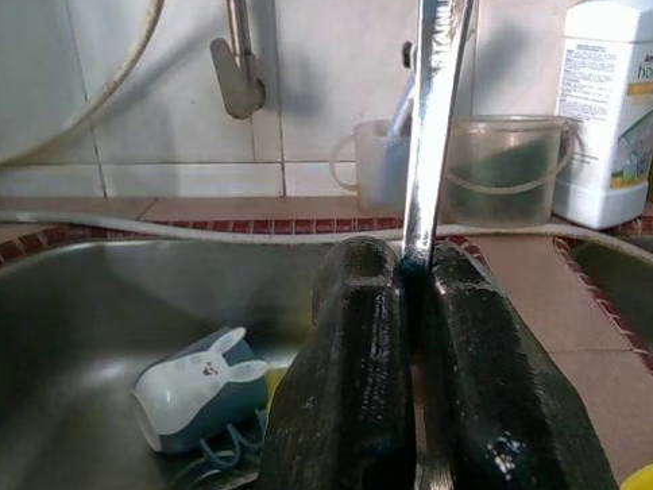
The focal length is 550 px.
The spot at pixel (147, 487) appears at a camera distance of 44.8 cm.
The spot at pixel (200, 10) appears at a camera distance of 49.1 cm.
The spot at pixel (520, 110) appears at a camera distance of 51.7 cm.
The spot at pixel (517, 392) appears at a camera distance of 6.0 cm.
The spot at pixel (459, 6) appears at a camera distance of 8.0 cm.
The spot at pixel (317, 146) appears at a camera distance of 54.3 cm.
